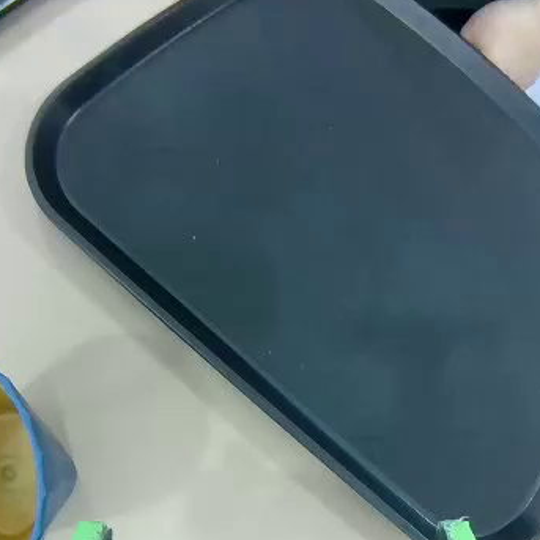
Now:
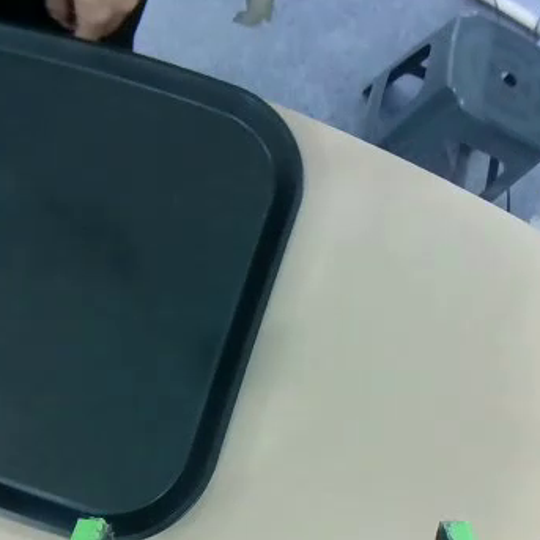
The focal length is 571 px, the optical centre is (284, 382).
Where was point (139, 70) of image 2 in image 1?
out of view
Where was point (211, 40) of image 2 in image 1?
hidden
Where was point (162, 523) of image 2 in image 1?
out of view
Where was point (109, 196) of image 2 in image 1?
[529, 240]
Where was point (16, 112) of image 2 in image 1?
[466, 122]
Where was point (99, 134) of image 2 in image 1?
[530, 184]
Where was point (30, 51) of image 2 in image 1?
[483, 78]
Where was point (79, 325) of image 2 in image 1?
[481, 340]
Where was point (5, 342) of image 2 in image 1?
[411, 321]
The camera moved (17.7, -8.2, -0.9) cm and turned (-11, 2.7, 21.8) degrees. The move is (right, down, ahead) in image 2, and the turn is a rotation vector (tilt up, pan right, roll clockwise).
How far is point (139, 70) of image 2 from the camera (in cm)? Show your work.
Match in image 1: out of view, so can't triangulate
Depth ≈ 29.8 cm
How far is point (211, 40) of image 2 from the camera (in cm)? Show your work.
Match in image 1: hidden, so can't triangulate
Depth ≈ 116.8 cm
